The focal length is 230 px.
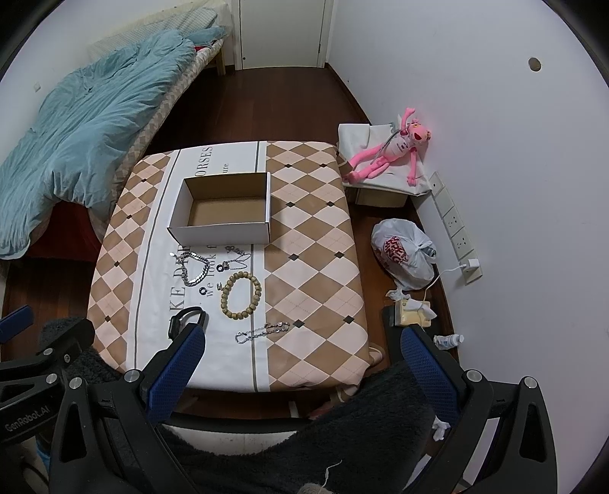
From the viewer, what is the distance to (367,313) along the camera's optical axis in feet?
2.745

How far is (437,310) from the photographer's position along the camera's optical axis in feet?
2.692

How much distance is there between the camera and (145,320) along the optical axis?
13.66 inches

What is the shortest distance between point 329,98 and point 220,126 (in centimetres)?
87.6

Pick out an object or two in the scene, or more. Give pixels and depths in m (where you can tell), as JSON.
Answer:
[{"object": "thin silver chain bracelet", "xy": [263, 332]}, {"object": "open empty cardboard box", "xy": [225, 207], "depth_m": 0.460}, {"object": "black watch band", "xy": [186, 318]}, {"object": "silver chain necklace", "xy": [194, 267]}, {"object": "wooden bead bracelet", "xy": [241, 294]}, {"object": "pink plush toy", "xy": [391, 152], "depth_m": 0.864}]

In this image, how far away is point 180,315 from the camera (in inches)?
13.63

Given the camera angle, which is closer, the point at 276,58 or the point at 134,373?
the point at 134,373

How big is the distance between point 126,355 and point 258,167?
493 millimetres

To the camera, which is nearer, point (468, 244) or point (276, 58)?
point (468, 244)

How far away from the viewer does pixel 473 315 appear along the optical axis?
630mm

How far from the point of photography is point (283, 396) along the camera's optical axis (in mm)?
671

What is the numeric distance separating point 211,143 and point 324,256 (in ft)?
3.871

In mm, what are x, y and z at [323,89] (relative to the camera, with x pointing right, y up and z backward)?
(178, 1433, -1604)

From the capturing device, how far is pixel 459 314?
0.704 metres

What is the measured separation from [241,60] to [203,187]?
229.4cm

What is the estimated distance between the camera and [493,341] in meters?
0.523

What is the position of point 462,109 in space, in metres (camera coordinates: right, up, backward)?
(0.535, 0.500, -0.527)

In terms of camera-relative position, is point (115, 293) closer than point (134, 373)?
No
